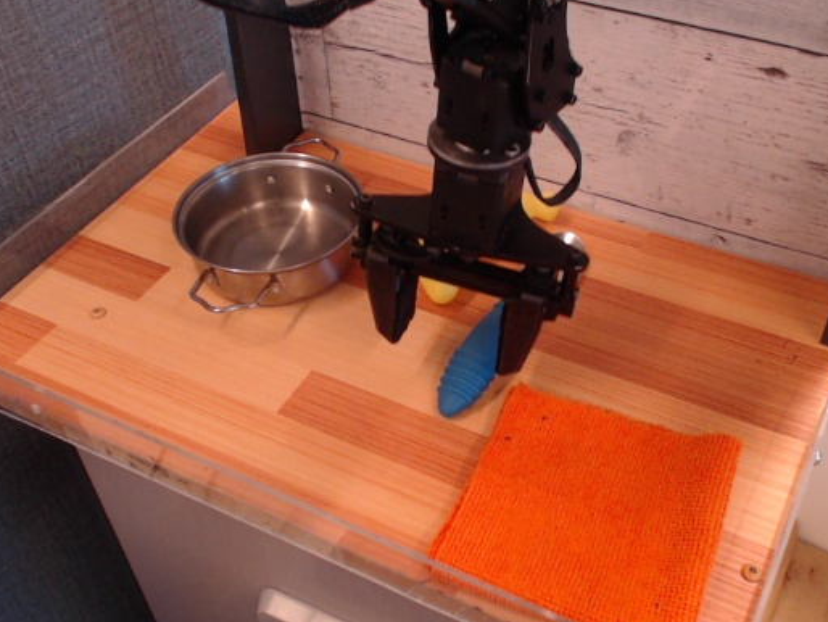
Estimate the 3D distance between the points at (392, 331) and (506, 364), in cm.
5.4
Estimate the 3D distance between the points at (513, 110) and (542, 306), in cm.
8.5
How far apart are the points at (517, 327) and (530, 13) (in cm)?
13.8
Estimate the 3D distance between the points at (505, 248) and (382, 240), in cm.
5.5
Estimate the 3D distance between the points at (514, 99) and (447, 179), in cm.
4.4
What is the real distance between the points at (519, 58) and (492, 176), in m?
0.045
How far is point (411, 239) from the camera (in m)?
0.430
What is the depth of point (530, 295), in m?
0.404
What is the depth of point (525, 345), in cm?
42.0
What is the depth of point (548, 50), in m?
0.348
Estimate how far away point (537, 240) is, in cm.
40.6
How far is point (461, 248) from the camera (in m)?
0.398
